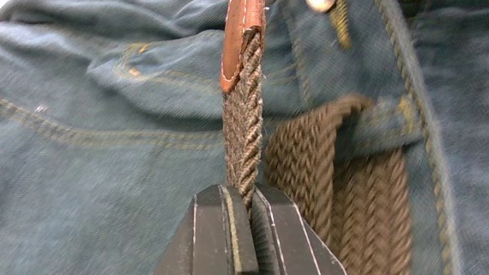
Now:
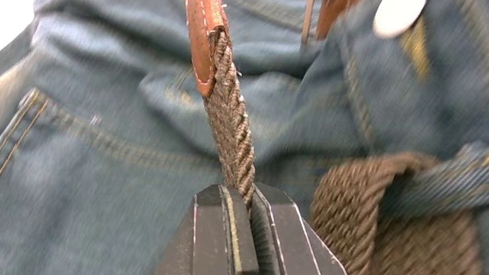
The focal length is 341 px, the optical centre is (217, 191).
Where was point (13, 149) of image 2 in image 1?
out of view
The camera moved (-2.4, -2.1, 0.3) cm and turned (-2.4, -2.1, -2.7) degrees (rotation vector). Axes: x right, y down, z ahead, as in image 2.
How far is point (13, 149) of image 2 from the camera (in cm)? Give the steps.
In image 1: out of view, so can't triangulate
Estimated depth ≈ 17.9 cm
